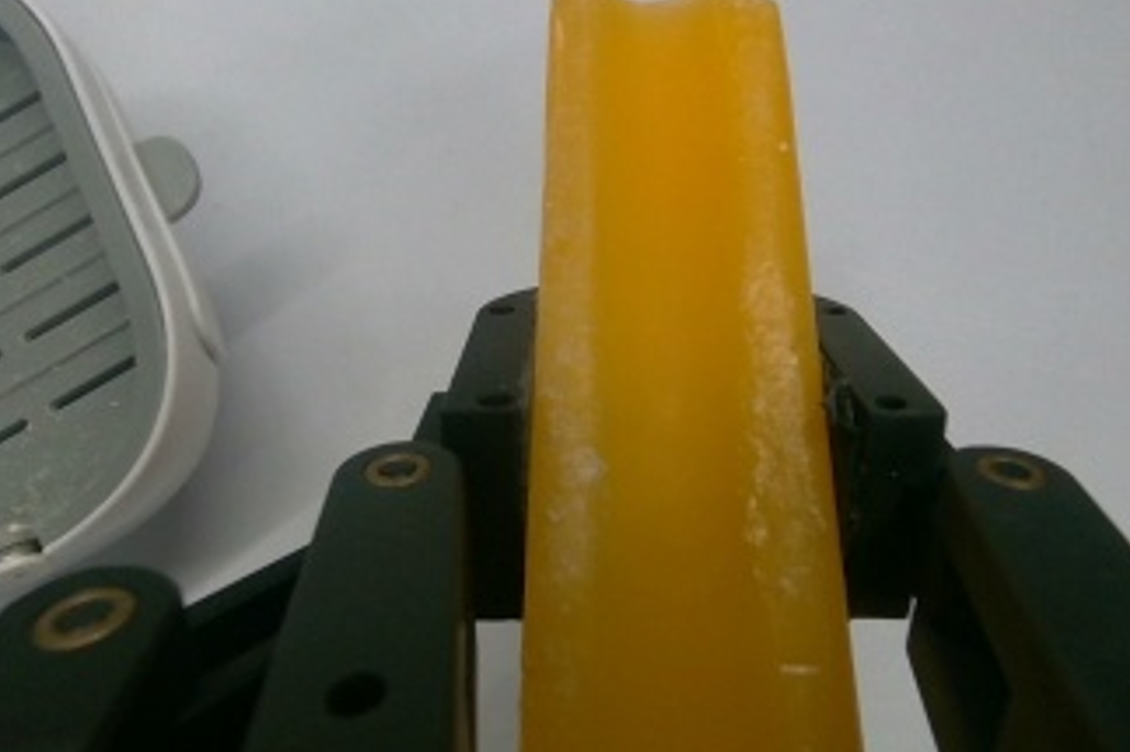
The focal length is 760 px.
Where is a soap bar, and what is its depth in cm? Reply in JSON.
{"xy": [687, 694], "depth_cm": 7.1}
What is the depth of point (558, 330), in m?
0.086
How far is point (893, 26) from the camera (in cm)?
25.2
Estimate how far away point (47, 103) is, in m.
0.149
